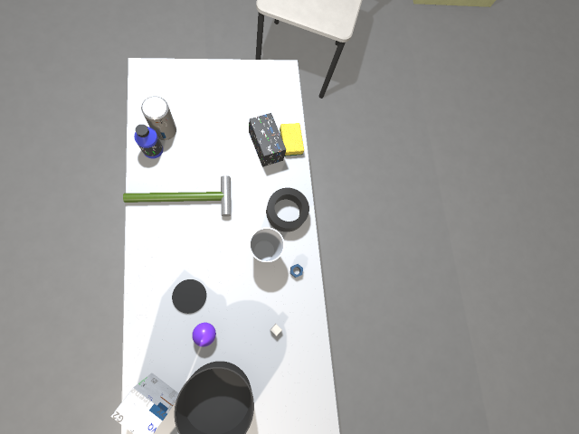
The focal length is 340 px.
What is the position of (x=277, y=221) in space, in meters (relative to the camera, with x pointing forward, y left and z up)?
(0.905, 0.032, -0.011)

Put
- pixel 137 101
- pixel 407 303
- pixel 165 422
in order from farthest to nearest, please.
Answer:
1. pixel 407 303
2. pixel 137 101
3. pixel 165 422

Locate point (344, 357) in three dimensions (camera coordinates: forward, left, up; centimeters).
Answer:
(160.2, -25.8, -66.3)

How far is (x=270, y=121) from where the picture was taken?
0.941 meters

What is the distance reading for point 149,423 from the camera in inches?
26.27

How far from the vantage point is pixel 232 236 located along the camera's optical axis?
0.927m

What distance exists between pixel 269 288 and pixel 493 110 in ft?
6.341

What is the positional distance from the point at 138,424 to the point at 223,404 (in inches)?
8.35

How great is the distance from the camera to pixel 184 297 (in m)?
0.869

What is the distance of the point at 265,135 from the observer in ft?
3.050

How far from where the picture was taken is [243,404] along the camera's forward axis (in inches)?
32.60

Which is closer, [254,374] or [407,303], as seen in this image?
[254,374]

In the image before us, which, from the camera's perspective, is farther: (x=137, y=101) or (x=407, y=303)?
(x=407, y=303)

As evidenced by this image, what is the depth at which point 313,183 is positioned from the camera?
1793 millimetres

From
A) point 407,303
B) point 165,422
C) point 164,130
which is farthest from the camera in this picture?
point 407,303

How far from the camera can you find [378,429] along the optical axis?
1547 millimetres

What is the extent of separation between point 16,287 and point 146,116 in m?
1.188

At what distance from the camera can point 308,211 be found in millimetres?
924

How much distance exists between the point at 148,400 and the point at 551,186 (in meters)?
2.308

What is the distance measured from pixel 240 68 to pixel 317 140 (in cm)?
85.8

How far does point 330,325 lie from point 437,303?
0.569 metres

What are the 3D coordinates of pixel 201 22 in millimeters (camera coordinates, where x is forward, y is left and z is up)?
(1939, 503, 1111)

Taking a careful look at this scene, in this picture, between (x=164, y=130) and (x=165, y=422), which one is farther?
(x=164, y=130)
